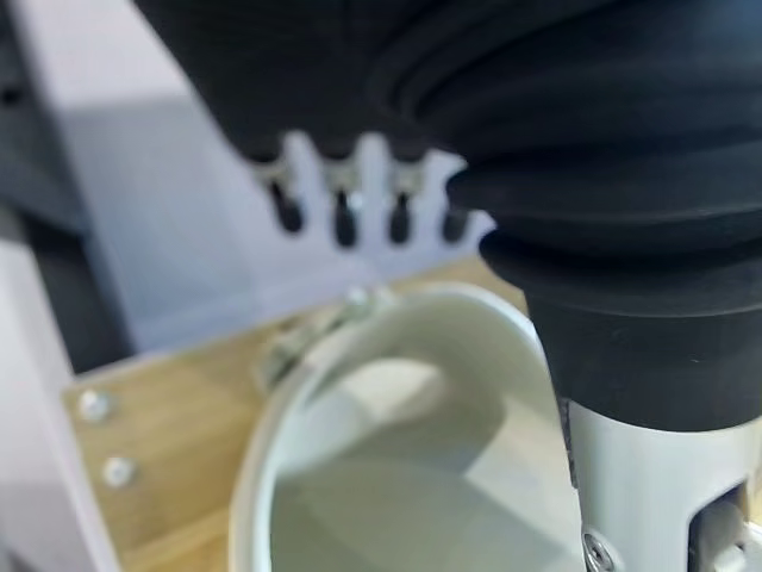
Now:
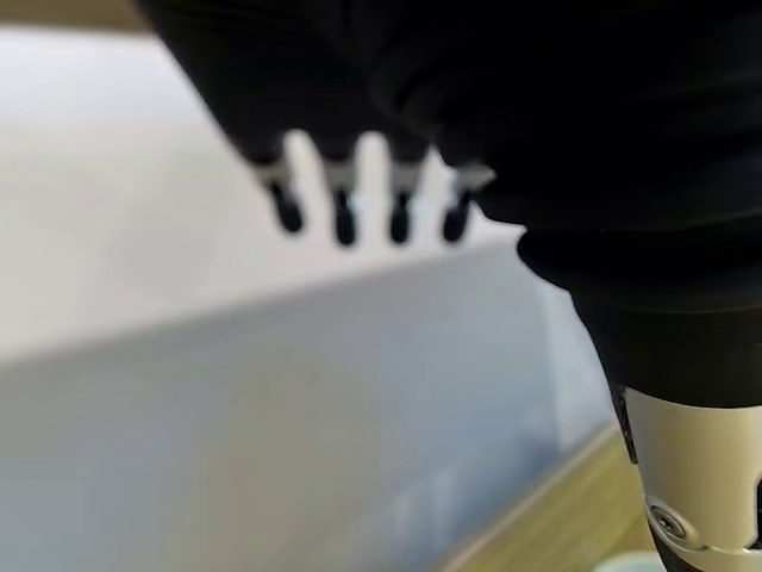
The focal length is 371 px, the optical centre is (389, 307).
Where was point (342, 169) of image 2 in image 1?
on the gripper
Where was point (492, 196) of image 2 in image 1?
on the gripper
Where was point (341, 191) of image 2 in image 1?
on the gripper
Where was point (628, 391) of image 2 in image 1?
on the gripper
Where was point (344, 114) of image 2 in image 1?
on the gripper
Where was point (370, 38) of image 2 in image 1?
on the gripper
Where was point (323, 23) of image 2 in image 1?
on the gripper
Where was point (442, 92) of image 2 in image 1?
on the gripper
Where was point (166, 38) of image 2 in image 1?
on the gripper
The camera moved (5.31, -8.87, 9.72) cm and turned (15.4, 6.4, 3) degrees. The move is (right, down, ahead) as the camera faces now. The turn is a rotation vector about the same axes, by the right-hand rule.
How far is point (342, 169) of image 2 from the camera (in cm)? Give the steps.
Match in image 1: it moves with the camera, so can't triangulate
Estimated depth ≈ 12.0 cm
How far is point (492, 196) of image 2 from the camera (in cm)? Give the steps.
Match in image 1: it moves with the camera, so can't triangulate
Estimated depth ≈ 7.1 cm
